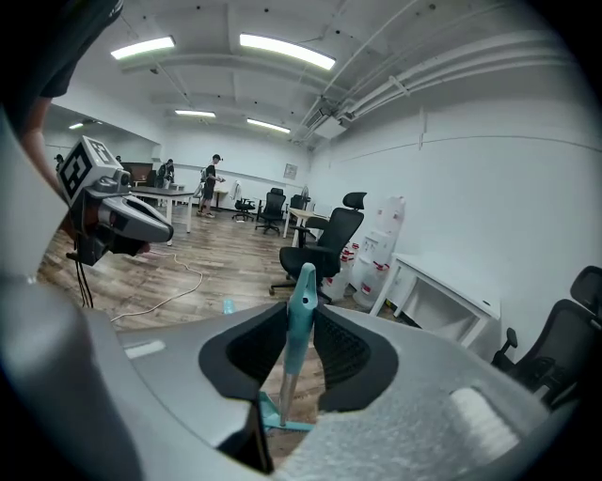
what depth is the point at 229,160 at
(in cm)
418.8
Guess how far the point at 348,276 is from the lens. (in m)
1.500
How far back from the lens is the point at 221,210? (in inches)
179.3
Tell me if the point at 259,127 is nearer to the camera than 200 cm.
Nope
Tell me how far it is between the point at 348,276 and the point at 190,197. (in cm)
276.3
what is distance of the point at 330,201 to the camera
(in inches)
129.5
